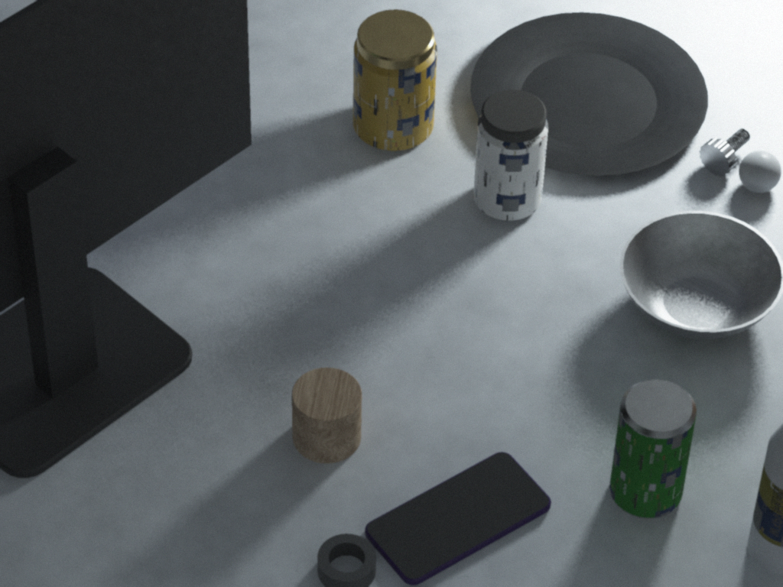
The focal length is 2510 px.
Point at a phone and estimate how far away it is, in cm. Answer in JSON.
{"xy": [457, 517], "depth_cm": 223.4}
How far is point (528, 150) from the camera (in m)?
2.42
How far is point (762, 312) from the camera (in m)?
2.37
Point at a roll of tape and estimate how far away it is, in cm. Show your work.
Location: (346, 548)
Edge pixels: (317, 560), (375, 560)
Span in pixels = 375 - 317 = 58 px
Actual span: about 5.1 cm
Depth = focal length * actual span / span in pixels = 2510 * 5.1 / 58 = 220.7 cm
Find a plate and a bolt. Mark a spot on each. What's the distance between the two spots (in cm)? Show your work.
Plate: pixel (599, 89), depth: about 261.7 cm
Bolt: pixel (722, 152), depth: about 251.3 cm
Difference in the image plane: about 13.5 cm
Depth difference = 261.7 - 251.3 = 10.4 cm
Straight-line distance = sqrt(difference in the image plane^2 + depth difference^2) = sqrt(13.5^2 + 10.4^2) = 17.0 cm
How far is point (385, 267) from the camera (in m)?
2.45
